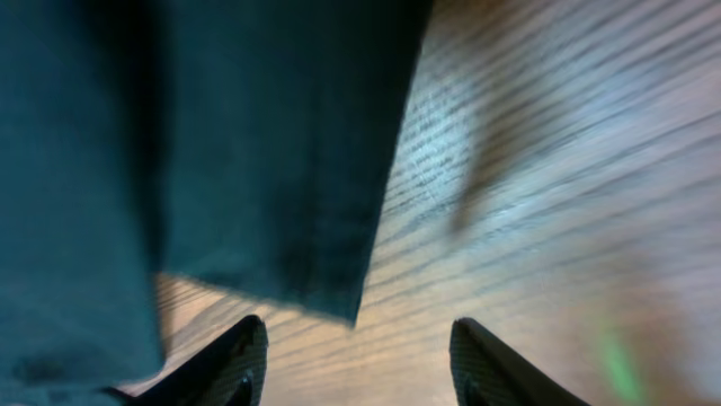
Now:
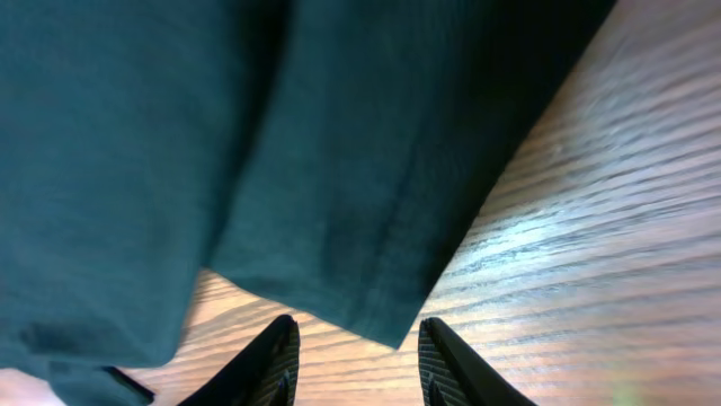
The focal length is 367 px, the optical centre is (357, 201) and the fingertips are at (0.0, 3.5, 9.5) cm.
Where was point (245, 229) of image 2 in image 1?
[184, 227]
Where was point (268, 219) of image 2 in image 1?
[204, 213]
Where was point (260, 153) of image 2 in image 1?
[175, 146]
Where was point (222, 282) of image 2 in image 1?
[184, 285]
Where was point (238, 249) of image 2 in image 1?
[183, 249]
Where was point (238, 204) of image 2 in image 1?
[174, 202]
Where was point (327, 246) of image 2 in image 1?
[265, 231]
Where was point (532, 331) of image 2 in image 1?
[485, 282]
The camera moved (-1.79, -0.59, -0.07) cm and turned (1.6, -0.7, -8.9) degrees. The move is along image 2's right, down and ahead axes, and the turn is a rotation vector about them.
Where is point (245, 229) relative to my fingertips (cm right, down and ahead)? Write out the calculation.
Match in image 1: (184, 227)
Lens distortion: small
With the camera's turn undone = (184, 227) rotated by (-1.6, 0.7, 8.9) degrees = (186, 210)
Parallax in x = 186 − 245 = -59 px
Pixels from centre = 186 − 357 = -171 px
Depth = (focal length × move right − pixels from centre × move ahead) ÷ parallax = (367 × (-1.79) − (-171) × (-0.07)) ÷ (-59) = (-656.93 − 11.97) ÷ (-59) = -668.9 ÷ (-59) = 11.3 cm
Right of the camera = (x − centre x) × depth ÷ focal length = (245 − 357) × 11.3 ÷ 367 = -3.4 cm
Down from the camera = (y − centre y) × depth ÷ focal length = (229 − 201) × 11.3 ÷ 367 = 0.9 cm
Offset = (right, down, depth) − fingertips = (-3.4, 0.9, 11.3) − (0.0, 3.5, 9.5) = (-3.4, -2.6, 1.8) cm
Would closing now pinch that exact spot? no
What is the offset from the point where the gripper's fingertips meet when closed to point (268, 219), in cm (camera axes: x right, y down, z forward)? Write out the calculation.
Match in image 1: (204, 213)
Lens distortion: small
With the camera's turn undone = (204, 213) rotated by (-1.6, 0.7, 8.9) degrees = (208, 200)
Parallax in x = 208 − 268 = -60 px
Pixels from centre = 208 − 357 = -149 px
Depth = (focal length × move right − pixels from centre × move ahead) ÷ parallax = (367 × (-1.79) − (-149) × (-0.07)) ÷ (-60) = (-656.93 − 10.43) ÷ (-60) = -667.36 ÷ (-60) = 11.1 cm
Right of the camera = (x − centre x) × depth ÷ focal length = (268 − 357) × 11.1 ÷ 367 = -2.7 cm
Down from the camera = (y − centre y) × depth ÷ focal length = (219 − 201) × 11.1 ÷ 367 = 0.5 cm
Offset = (right, down, depth) − fingertips = (-2.7, 0.5, 11.1) − (0.0, 3.5, 9.5) = (-2.7, -3.0, 1.6) cm
Would closing now pinch that exact spot? no
